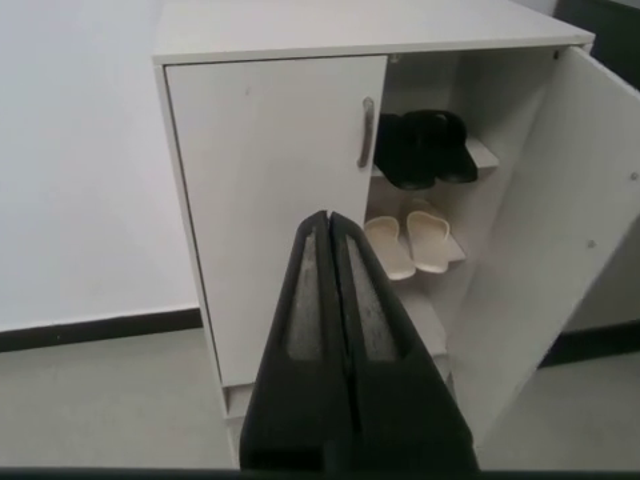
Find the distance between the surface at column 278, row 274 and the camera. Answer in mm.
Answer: 680mm from the camera.
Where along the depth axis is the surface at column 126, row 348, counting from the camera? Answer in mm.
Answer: That's 1074mm.
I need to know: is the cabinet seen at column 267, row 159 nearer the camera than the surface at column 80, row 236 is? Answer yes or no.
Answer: Yes
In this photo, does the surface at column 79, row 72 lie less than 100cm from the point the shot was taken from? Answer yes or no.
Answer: Yes
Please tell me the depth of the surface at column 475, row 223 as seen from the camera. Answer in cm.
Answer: I'd estimate 82.5cm.
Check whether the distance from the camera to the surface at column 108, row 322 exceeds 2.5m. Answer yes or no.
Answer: No
